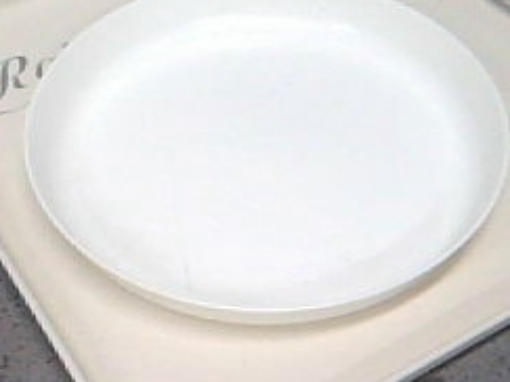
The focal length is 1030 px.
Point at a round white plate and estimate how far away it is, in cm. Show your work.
Location: (265, 147)
Edge pixels: (26, 149), (506, 149)
Apparent size = 506 - 26 = 480 px
Physical size ~ 18.0 cm
Distance from the camera = focal length * physical size / apparent size = 1030 * 18.0 / 480 = 38.6 cm
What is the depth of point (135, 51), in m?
0.44
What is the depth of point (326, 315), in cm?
34.7
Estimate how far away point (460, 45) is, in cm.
42.2
